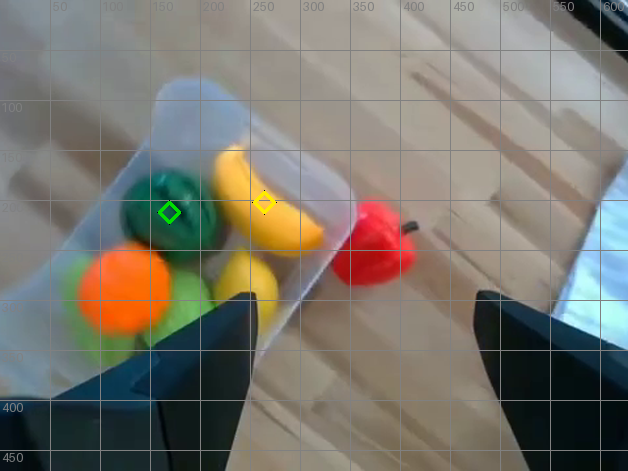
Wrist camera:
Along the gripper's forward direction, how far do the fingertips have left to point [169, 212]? It's 182 mm.
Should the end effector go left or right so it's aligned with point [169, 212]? Looks like left.
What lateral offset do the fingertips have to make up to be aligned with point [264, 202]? From here, 56 mm left.
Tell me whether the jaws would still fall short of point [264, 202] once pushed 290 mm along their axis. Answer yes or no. no
